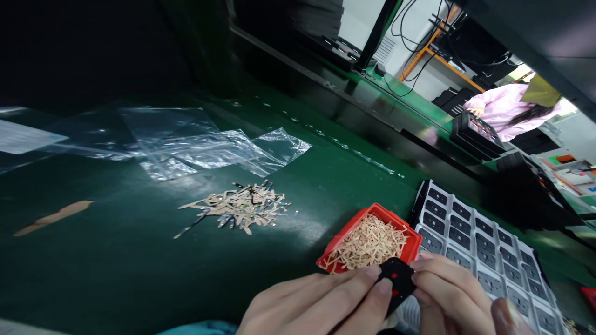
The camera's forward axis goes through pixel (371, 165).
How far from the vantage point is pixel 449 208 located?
42.2cm

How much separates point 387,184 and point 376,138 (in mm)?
702

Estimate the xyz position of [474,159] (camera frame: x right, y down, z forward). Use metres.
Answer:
(0.636, -0.047, 0.906)

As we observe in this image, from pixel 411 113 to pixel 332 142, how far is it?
65.3cm

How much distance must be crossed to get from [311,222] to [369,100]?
848mm

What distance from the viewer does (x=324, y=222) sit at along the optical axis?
0.262m

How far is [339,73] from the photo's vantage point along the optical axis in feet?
2.429

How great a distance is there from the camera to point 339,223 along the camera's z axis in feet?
0.905

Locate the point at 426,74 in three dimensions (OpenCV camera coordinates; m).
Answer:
(0.823, -1.833, 2.211)

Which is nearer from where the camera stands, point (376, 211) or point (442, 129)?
point (376, 211)

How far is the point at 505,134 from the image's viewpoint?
1.024 m

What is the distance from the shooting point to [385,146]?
1.024 m

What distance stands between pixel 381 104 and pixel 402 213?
0.784 m

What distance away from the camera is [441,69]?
2.041m

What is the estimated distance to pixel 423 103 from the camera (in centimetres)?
99.5

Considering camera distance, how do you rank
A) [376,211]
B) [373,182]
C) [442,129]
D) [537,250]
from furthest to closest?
[442,129] > [537,250] > [373,182] > [376,211]

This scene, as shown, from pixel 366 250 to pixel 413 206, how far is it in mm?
190

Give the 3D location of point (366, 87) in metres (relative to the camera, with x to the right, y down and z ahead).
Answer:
(-0.030, -0.563, 0.795)

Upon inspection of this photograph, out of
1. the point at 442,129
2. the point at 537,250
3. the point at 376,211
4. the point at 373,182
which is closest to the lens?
the point at 376,211

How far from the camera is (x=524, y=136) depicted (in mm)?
2398

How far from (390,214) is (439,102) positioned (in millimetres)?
3013

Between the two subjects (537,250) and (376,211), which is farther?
(537,250)

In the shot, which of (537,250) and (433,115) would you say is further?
(433,115)
